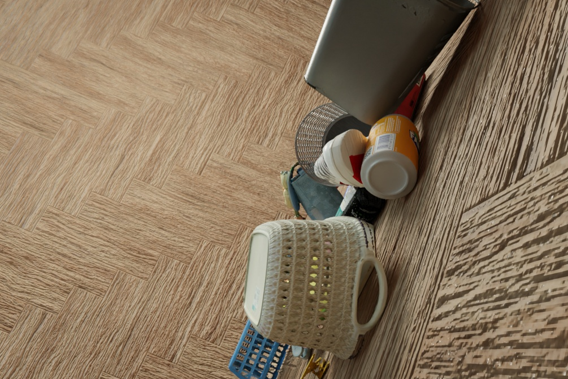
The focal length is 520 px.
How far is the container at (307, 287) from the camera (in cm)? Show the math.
Opposite edges: (244, 287), (387, 287)
Actual size: about 19.6 cm
Apparent size = 387 - 244 = 143 px
Distance from the camera = focal length * actual size / apparent size = 520 * 19.6 / 143 = 71.3 cm
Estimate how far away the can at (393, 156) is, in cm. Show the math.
Opposite edges: (390, 114), (390, 199)
Actual size: about 12.6 cm
Apparent size = 199 - 114 = 85 px
Distance from the camera = focal length * actual size / apparent size = 520 * 12.6 / 85 = 77.1 cm
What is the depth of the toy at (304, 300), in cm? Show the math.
Opposite edges: (308, 237), (303, 347)
Actual size: about 20.1 cm
Apparent size = sqrt((308 - 303)^2 + (347 - 237)^2) = 110 px
Distance from the camera = focal length * actual size / apparent size = 520 * 20.1 / 110 = 95.0 cm
